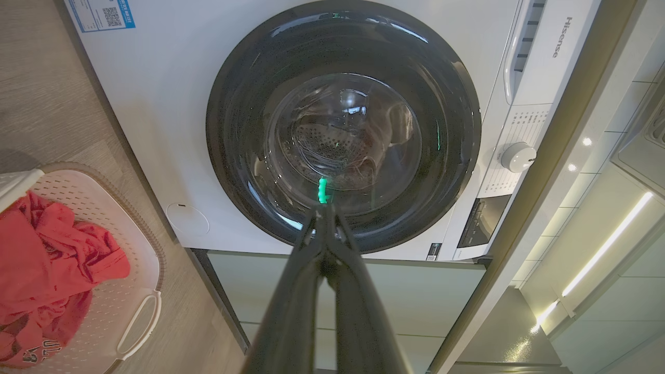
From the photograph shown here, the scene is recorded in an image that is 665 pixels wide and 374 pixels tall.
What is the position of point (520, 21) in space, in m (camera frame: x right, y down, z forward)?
(0.255, -0.212, 0.333)

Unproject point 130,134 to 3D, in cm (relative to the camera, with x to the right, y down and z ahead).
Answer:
(-41.7, -9.1, 51.7)

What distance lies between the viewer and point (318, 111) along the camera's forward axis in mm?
467

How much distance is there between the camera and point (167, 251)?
0.687 meters

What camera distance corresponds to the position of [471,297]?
2.399 ft

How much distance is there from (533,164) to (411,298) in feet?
1.613

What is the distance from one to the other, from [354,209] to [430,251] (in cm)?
22.5

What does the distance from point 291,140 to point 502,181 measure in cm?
41.0

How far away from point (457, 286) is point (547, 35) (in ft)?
1.999

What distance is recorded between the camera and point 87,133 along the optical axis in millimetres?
464

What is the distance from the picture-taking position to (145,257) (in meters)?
0.455

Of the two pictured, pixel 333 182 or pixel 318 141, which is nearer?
pixel 318 141

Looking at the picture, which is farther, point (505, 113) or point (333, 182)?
point (333, 182)

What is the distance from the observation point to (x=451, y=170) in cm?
44.0

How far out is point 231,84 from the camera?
0.402 m

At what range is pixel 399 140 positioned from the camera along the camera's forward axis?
46.7 cm

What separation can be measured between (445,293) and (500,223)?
0.946 feet

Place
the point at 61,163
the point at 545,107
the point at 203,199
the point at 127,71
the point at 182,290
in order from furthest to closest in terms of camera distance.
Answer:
1. the point at 182,290
2. the point at 203,199
3. the point at 127,71
4. the point at 545,107
5. the point at 61,163

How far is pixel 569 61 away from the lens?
355 mm

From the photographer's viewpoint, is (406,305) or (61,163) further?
(406,305)

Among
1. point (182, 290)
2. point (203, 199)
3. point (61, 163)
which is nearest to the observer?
point (61, 163)

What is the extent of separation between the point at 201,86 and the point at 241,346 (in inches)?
46.02

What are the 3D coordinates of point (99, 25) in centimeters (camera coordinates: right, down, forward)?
(-38.4, -25.4, 40.0)
